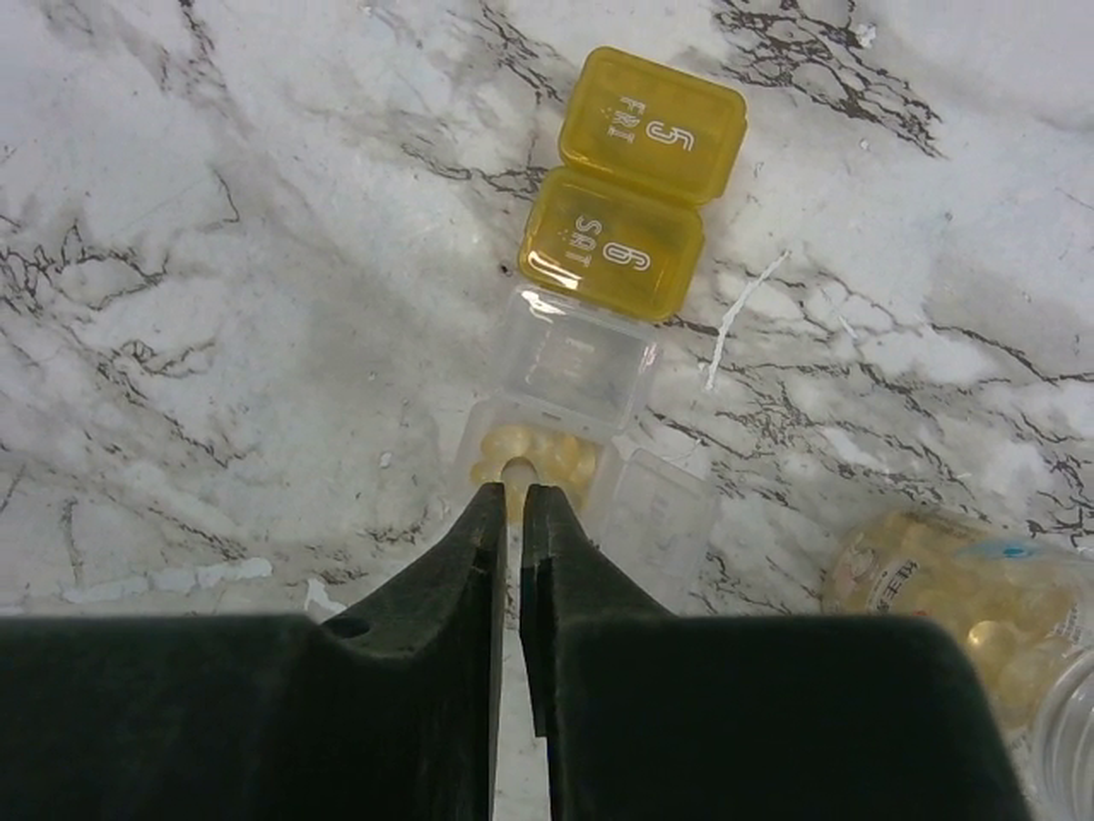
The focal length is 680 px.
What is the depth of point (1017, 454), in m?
0.18
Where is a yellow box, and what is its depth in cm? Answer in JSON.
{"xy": [652, 127], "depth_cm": 15.7}
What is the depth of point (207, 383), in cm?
19.0
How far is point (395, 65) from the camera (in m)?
0.18
